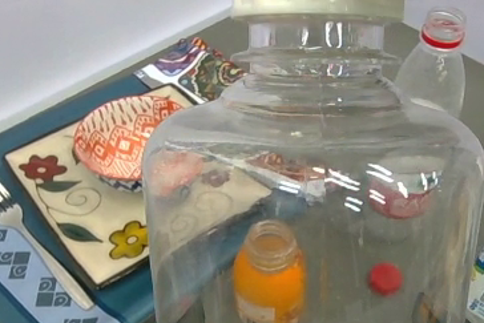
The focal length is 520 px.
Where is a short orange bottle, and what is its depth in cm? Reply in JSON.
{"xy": [269, 273], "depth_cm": 7.9}
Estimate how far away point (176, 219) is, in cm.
8.3
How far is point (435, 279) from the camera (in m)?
0.084
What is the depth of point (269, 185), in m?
0.076
